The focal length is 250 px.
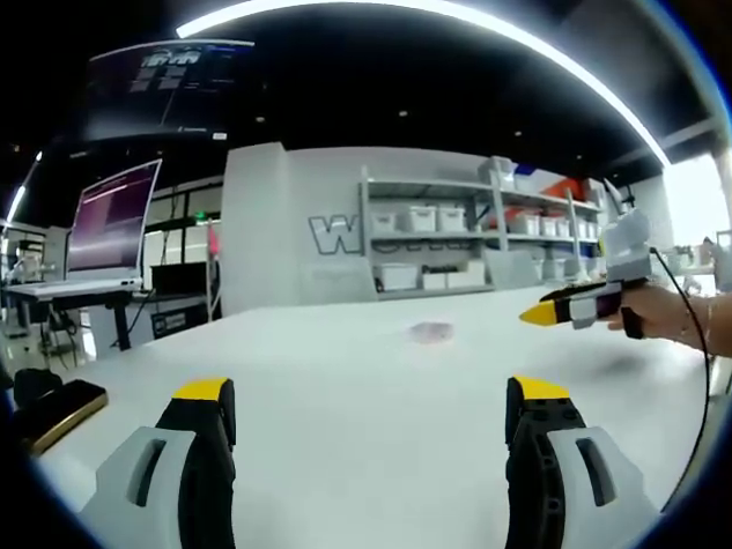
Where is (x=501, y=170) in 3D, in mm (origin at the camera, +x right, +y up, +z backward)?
(1682, 1298, -2534)

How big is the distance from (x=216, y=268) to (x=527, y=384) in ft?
9.377

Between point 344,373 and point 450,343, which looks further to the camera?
point 450,343

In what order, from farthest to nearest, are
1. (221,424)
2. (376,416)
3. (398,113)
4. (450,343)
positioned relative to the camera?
(398,113), (450,343), (376,416), (221,424)

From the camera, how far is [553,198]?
2552 mm

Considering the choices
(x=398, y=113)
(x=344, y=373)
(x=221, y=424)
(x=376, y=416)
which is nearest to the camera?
(x=221, y=424)

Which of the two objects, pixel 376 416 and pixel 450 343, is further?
pixel 450 343

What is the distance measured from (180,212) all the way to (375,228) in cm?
312.2

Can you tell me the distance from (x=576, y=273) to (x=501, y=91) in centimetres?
241.0

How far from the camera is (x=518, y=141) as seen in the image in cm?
274.7

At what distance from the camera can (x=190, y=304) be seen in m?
2.034

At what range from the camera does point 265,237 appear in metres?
2.582

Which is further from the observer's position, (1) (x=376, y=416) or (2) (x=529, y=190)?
(2) (x=529, y=190)

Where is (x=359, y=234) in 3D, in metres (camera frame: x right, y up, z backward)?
(-0.083, 0.482, -2.908)

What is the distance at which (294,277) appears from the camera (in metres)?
2.638

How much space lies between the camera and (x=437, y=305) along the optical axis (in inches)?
36.44

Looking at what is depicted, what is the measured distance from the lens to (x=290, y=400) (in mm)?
221

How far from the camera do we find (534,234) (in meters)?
2.595

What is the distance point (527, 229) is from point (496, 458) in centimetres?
326.0

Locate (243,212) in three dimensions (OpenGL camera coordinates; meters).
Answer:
(-1.419, 0.719, -2.532)

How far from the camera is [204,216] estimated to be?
304.7 centimetres

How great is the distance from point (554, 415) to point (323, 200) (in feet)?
9.861

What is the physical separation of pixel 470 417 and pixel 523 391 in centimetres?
11.9
